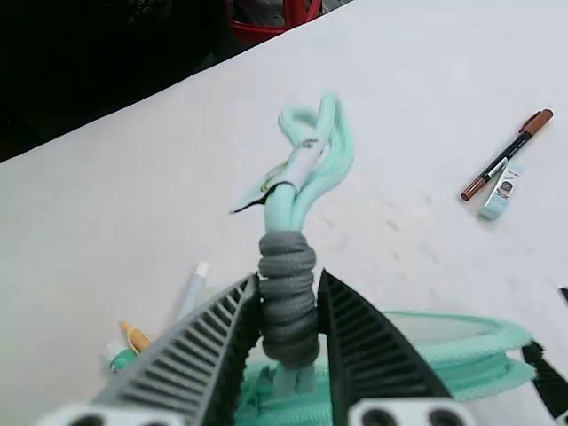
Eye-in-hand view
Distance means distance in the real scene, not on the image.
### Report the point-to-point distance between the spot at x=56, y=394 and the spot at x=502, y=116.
about 51.0 cm

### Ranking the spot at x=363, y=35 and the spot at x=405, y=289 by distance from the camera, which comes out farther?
the spot at x=363, y=35

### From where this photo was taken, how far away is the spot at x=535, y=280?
about 35.7 cm

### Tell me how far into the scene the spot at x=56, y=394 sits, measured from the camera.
about 33.4 cm

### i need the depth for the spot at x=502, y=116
about 43.9 cm

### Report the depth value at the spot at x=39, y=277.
about 38.1 cm

